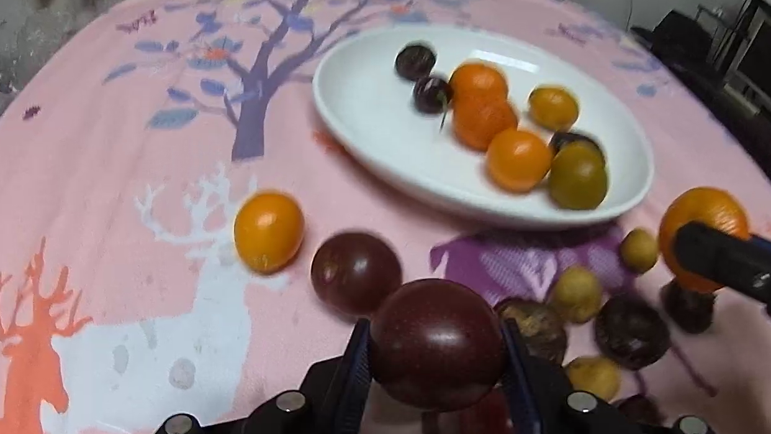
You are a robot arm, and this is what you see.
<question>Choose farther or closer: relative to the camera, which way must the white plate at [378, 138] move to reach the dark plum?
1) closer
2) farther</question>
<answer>1</answer>
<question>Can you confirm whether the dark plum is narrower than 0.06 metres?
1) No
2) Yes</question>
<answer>2</answer>
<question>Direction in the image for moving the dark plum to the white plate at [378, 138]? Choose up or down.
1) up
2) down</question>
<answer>1</answer>
